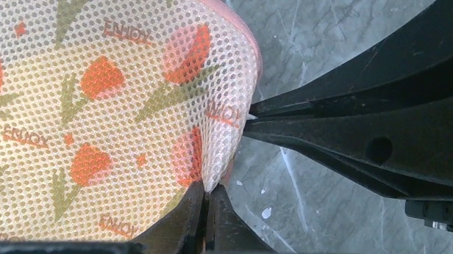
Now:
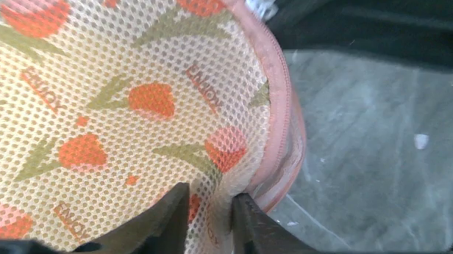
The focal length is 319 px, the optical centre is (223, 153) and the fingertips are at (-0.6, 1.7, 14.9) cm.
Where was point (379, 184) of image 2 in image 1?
[368, 230]
